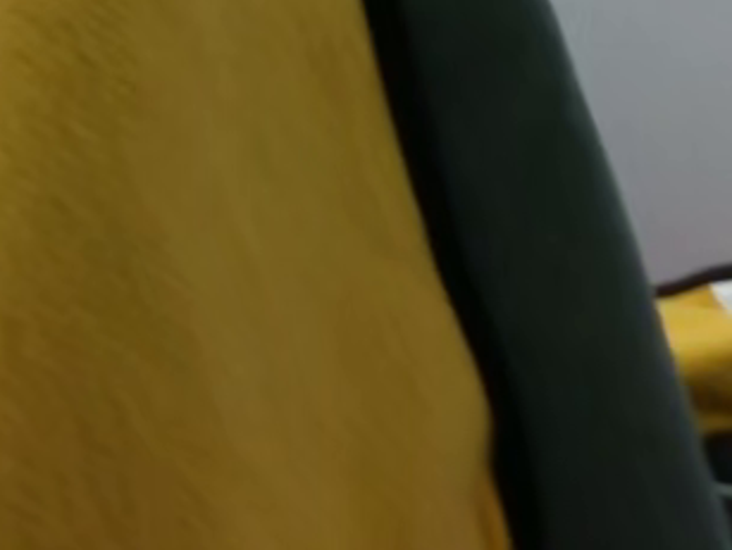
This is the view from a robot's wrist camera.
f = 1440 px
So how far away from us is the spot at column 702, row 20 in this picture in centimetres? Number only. 75.4
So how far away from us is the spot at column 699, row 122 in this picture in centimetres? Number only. 75.8
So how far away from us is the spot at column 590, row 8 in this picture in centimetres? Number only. 73.8
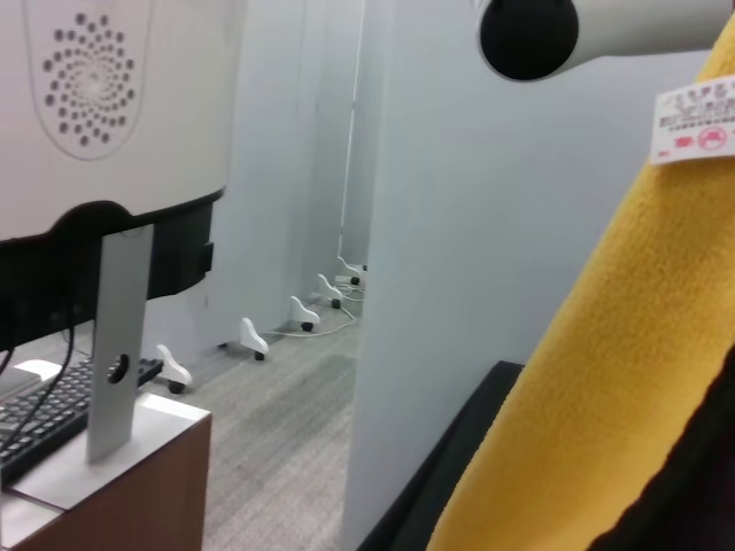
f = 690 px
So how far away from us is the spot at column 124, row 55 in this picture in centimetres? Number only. 24.4
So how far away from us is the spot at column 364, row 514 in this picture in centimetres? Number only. 87.7
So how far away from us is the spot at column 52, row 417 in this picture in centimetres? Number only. 85.9
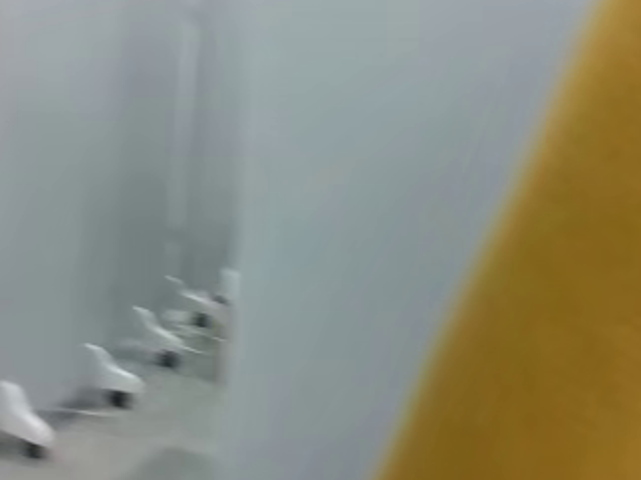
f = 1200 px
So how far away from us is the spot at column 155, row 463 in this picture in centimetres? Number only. 235.1
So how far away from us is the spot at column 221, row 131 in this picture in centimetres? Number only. 319.8
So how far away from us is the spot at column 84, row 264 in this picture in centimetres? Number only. 256.5
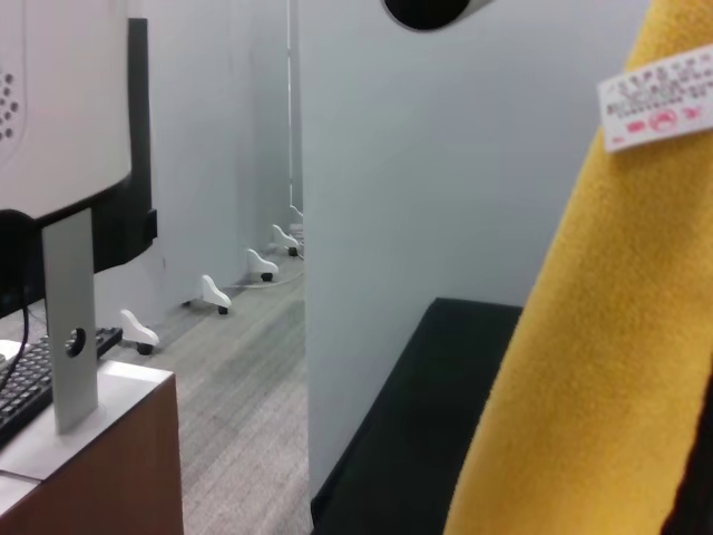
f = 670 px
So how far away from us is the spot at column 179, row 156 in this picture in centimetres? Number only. 217.1
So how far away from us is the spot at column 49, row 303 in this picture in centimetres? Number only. 77.7
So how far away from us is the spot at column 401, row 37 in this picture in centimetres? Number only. 70.6
